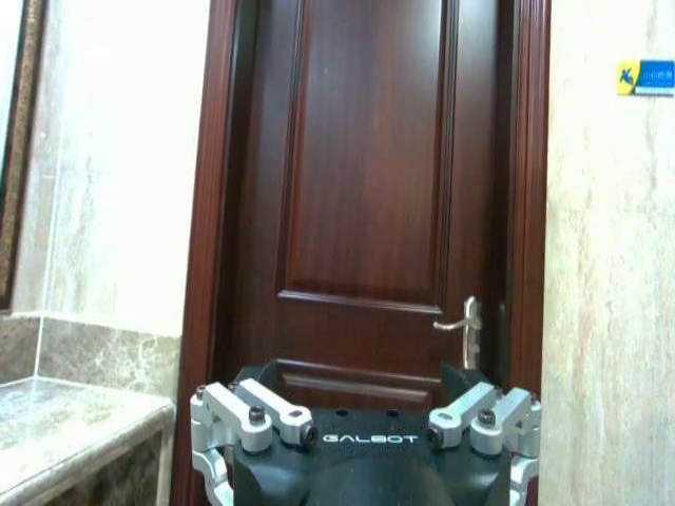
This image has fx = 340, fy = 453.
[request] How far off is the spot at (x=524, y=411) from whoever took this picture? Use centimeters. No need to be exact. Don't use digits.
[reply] Fourteen centimetres.
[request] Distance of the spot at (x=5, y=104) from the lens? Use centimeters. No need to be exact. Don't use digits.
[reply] Seventy-seven centimetres.
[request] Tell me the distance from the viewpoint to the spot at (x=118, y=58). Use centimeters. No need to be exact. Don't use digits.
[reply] Ninety-one centimetres.
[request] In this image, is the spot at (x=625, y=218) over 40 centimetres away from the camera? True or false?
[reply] True.
